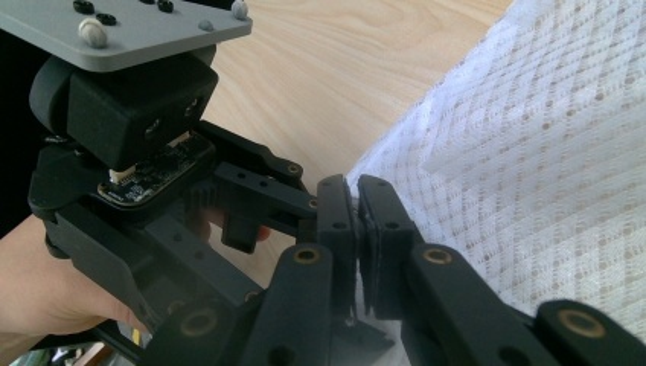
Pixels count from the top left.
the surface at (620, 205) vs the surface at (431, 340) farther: the surface at (620, 205)
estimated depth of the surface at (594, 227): 0.12 meters
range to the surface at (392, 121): 0.19 meters
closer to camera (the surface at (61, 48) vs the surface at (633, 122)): the surface at (61, 48)
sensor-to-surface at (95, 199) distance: 0.11 meters
